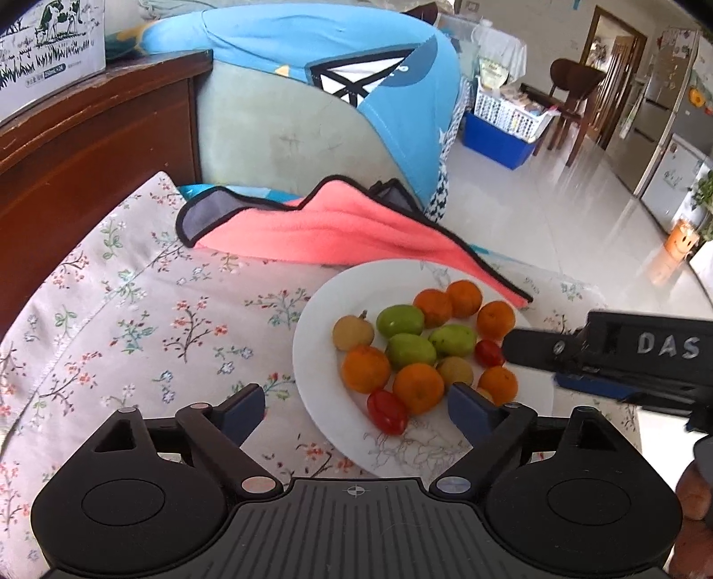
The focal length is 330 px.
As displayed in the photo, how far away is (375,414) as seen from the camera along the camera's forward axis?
0.20 m

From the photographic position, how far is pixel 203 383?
207 millimetres

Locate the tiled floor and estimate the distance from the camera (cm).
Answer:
[557,209], 130.5 cm

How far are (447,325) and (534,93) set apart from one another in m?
2.33

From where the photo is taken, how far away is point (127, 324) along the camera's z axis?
227 millimetres

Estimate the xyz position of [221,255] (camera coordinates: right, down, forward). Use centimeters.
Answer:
(-13.0, -5.1, 29.7)

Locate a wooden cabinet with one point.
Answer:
(80, 142)

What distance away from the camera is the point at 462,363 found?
0.22 meters

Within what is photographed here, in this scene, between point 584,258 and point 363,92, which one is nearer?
point 363,92

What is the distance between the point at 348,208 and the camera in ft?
1.03

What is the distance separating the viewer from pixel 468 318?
0.908ft

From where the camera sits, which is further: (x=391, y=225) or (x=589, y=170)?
(x=589, y=170)

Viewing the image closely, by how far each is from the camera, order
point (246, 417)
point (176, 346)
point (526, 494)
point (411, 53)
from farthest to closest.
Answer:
1. point (411, 53)
2. point (176, 346)
3. point (246, 417)
4. point (526, 494)

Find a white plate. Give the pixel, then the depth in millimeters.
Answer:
(321, 307), 254 millimeters

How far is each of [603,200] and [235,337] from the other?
7.586 feet

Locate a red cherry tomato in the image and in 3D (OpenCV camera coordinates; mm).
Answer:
[387, 412], at (18, 63, 194)

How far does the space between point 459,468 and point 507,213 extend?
1.28 m

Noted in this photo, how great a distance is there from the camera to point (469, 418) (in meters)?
0.12

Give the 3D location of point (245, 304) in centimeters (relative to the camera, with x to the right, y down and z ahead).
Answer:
(-9.2, -0.3, 26.2)

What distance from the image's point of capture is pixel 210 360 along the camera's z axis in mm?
220

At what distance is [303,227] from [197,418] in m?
0.23
